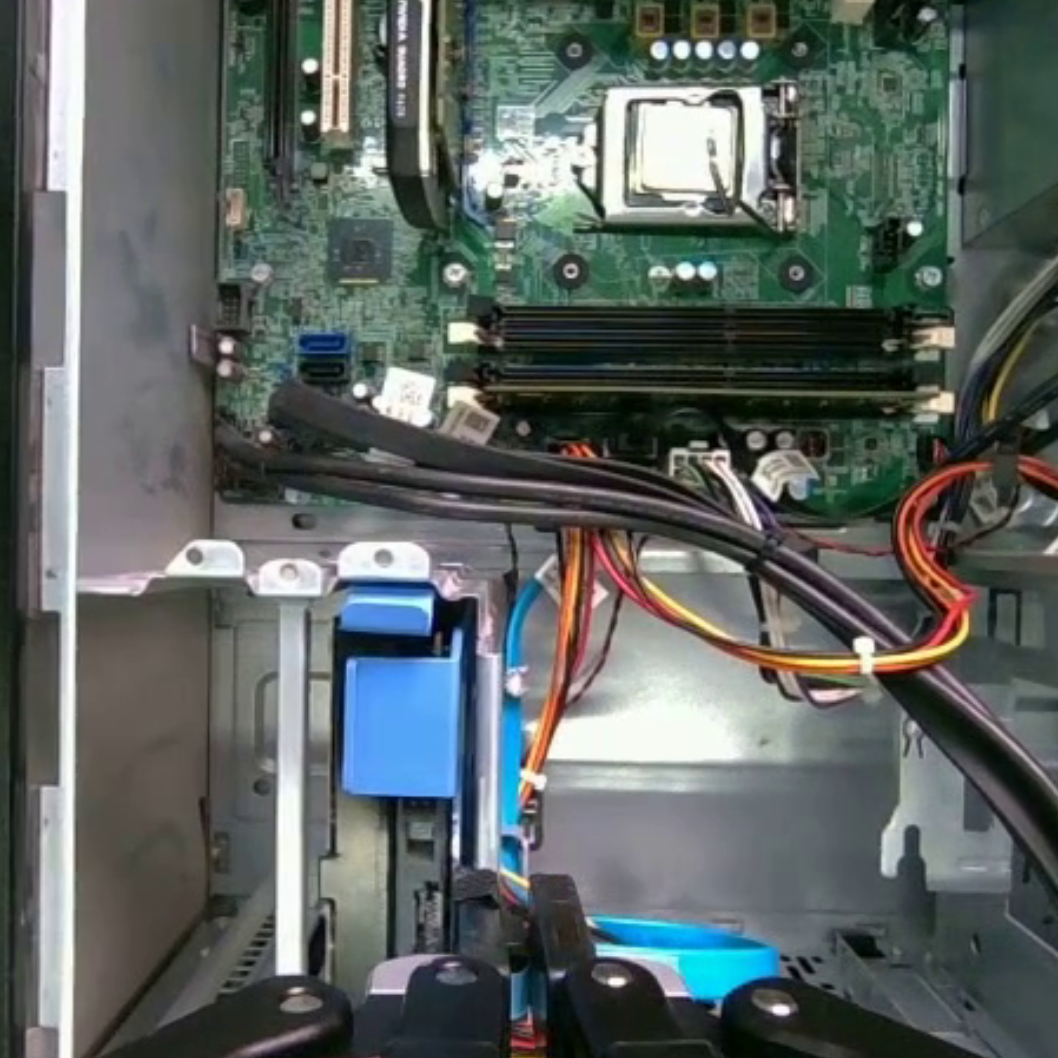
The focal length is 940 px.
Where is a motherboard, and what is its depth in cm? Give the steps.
Position in the image: (613, 208)
Edges: (220, 241), (946, 241)
Size in the image = 946 - 220 = 726 px
Real size ≈ 24.4 cm
Distance from the camera = focal length × real size / size in the image = 940 × 24.4 / 726 = 31.6 cm
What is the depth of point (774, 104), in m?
0.307
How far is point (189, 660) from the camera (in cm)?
30.8
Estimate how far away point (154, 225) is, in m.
0.269
